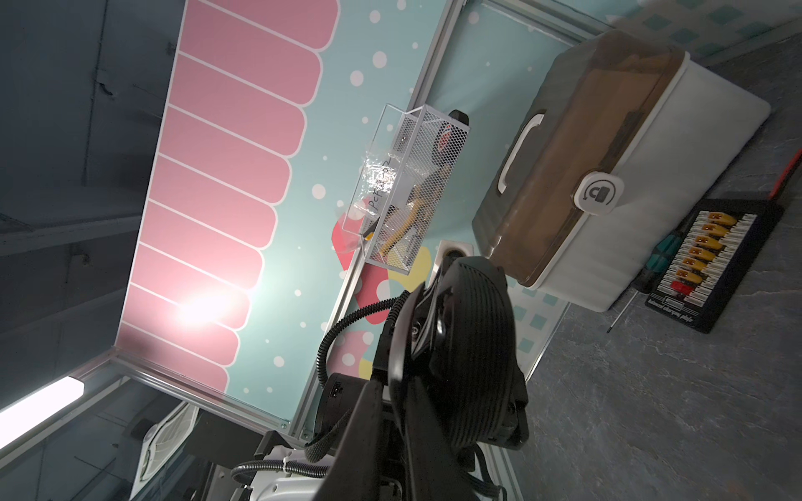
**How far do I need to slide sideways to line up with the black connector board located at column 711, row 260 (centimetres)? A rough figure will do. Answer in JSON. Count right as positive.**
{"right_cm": 36}

